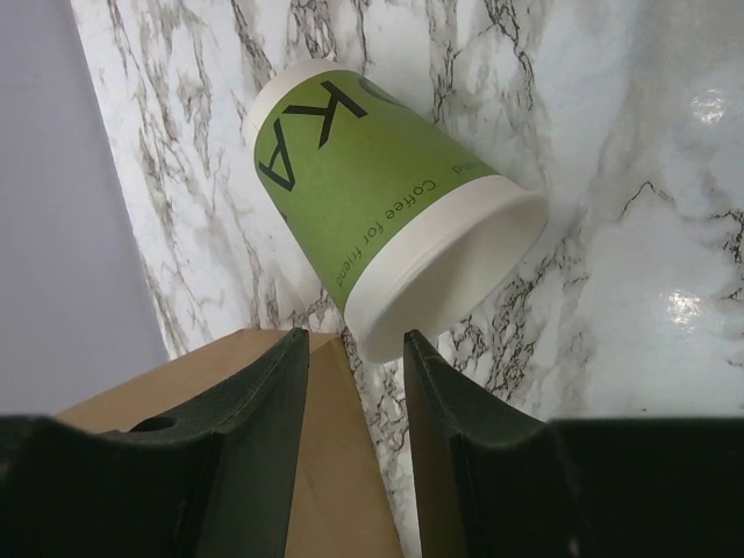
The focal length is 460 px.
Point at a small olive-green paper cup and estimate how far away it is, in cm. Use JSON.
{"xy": [409, 227], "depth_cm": 13.9}
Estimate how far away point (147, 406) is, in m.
0.262
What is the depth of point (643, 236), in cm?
16.5
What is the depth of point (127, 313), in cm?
48.3
